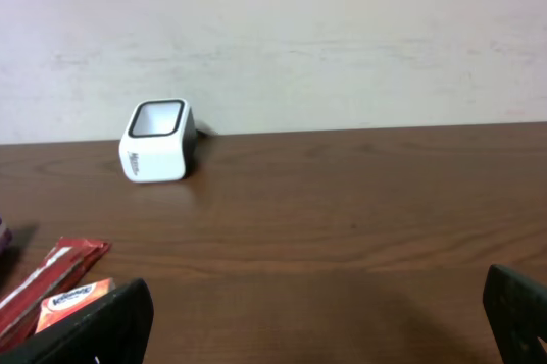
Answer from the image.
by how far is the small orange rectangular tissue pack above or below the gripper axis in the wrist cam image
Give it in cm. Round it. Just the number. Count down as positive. 13
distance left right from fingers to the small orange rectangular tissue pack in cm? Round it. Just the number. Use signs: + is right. -20
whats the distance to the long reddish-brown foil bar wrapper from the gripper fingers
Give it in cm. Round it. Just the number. 30
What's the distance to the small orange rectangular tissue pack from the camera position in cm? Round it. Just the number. 26
